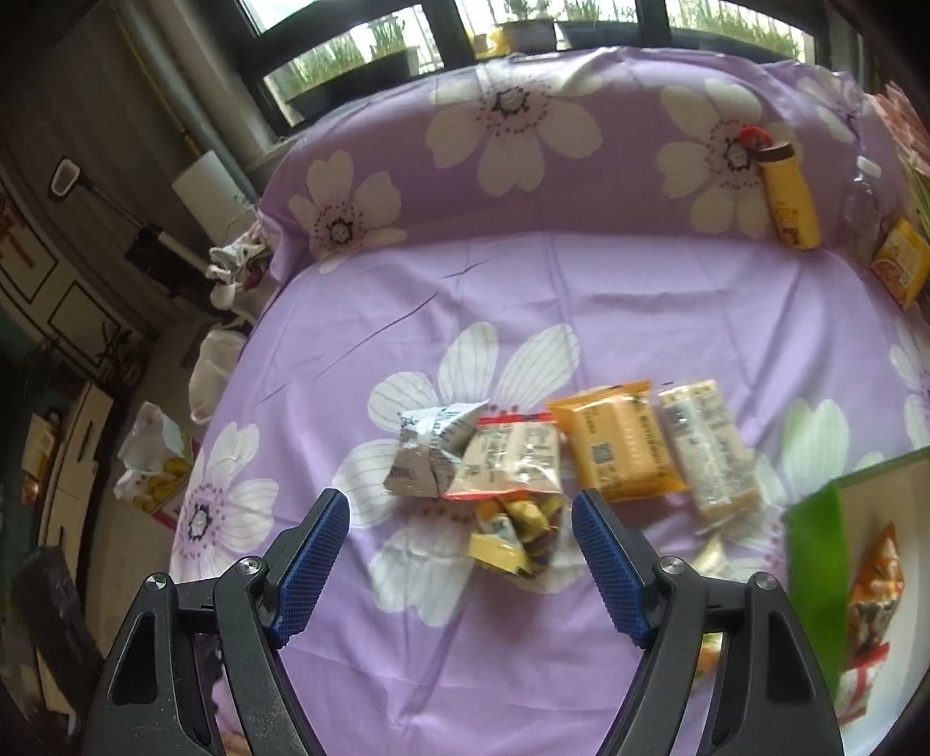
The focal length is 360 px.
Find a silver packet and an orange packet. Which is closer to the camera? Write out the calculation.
Silver packet: pixel (433, 457), depth ≈ 24.8 cm
Orange packet: pixel (616, 445), depth ≈ 22.2 cm
Depths: 22.2 < 24.8
Closer: orange packet
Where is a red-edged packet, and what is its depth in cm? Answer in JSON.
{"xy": [512, 460], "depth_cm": 23.0}
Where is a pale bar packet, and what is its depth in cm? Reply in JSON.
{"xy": [707, 448], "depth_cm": 21.0}
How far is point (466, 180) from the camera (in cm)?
41.8
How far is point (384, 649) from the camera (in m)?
0.216
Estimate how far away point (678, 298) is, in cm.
29.6
